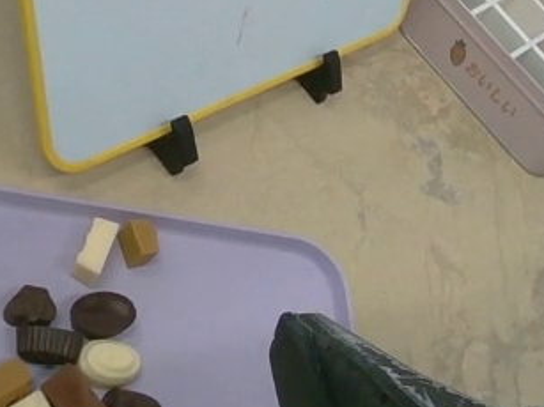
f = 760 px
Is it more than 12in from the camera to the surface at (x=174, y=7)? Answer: Yes.
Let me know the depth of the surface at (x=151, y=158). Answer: It's roughly 19.6in from the lens.
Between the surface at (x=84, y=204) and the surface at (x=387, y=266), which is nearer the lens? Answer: That's the surface at (x=84, y=204).
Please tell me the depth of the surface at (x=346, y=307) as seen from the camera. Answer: 19.8in, roughly.
